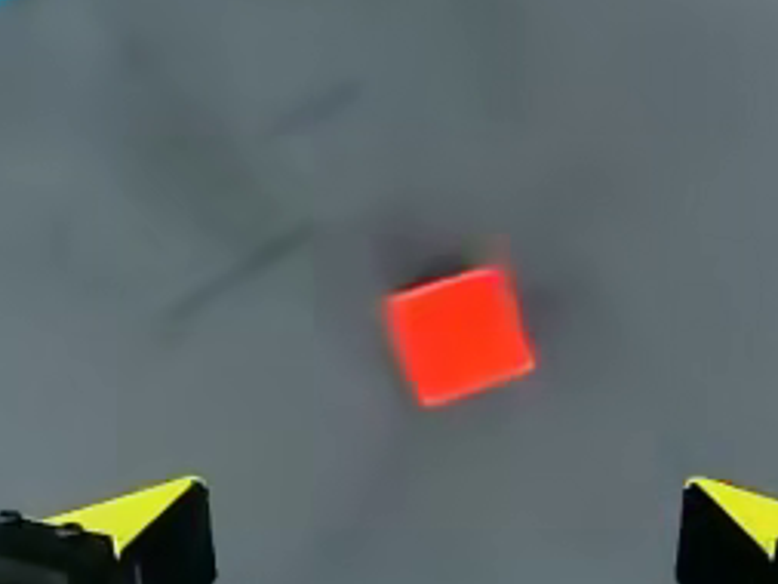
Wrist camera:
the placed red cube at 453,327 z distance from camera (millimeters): 163
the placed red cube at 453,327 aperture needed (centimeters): 3.2
